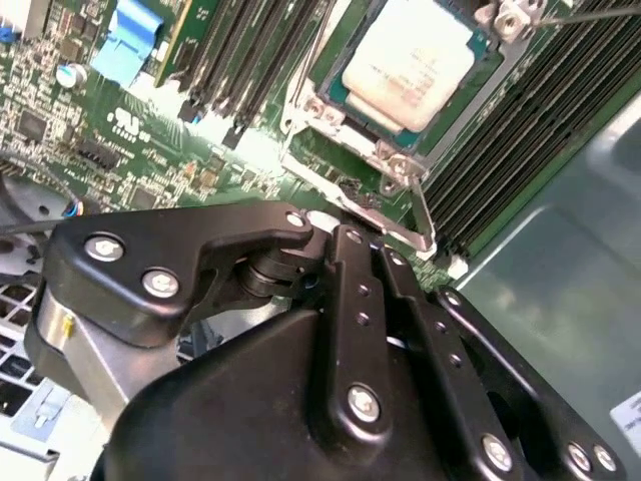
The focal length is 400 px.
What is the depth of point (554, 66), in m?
0.17
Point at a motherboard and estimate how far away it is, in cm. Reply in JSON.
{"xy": [120, 130], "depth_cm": 18.5}
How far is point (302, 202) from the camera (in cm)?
20.1
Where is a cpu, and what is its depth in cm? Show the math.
Location: (408, 62)
Endpoints: (353, 34), (448, 101)
Size in pixels = √((448 - 353)² + (101 - 34)²) = 116 px
Actual size ≈ 4.8 cm
Distance from the camera = focal length × actual size / size in pixels = 400 × 4.8 / 116 = 16.6 cm
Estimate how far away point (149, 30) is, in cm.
15.9
